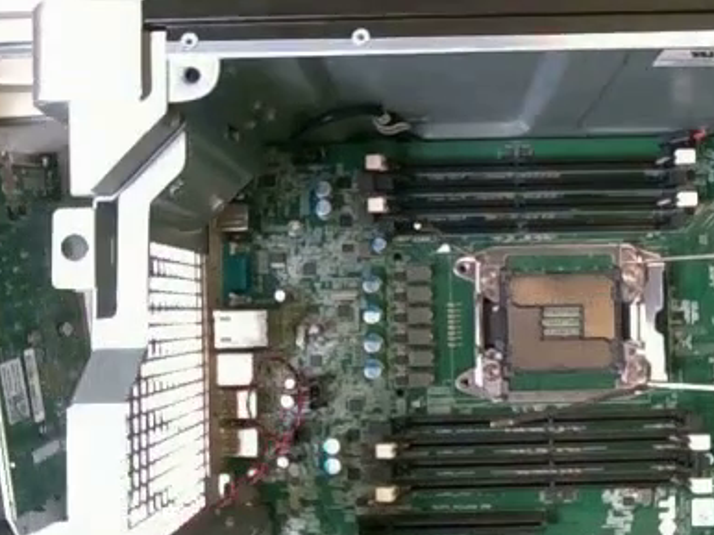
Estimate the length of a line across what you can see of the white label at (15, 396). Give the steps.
Real size ≈ 2.6 cm
Edges: (9, 359), (19, 421)
Size in the image = √((19 - 9)² + (421 - 359)²) = 63 px
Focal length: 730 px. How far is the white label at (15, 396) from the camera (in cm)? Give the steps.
Distance from the camera = focal length × real size / size in the image = 730 × 2.6 / 63 = 30.1 cm
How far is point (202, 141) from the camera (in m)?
0.243
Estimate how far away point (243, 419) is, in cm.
34.7
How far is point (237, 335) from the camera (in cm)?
32.8
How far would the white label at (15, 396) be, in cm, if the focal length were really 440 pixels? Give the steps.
Distance from the camera = focal length × real size / size in the image = 440 × 2.6 / 63 = 18.2 cm
